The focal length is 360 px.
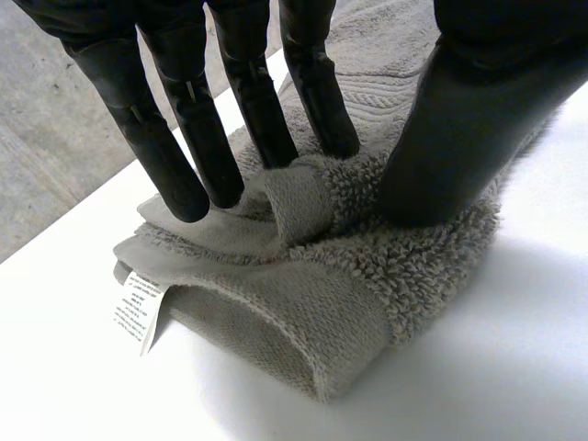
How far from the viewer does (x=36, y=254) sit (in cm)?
43.4

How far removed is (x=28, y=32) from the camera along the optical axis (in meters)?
0.520

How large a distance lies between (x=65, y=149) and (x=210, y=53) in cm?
33.6

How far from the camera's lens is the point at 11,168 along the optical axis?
1.676 feet

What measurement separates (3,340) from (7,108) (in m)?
0.379

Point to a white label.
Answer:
(137,312)

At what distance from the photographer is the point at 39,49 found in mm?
529

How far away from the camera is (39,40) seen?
528 mm

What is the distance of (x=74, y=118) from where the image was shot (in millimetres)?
563

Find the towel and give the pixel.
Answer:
[304, 312]

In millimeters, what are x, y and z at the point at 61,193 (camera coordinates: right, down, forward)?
(-362, -47, 553)

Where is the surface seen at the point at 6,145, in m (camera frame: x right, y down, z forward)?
(-0.409, -0.111, 0.507)

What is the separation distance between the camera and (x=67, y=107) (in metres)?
0.555

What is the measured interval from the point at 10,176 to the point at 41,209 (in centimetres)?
5.9

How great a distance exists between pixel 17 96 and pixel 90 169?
0.134m

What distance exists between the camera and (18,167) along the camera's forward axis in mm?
517
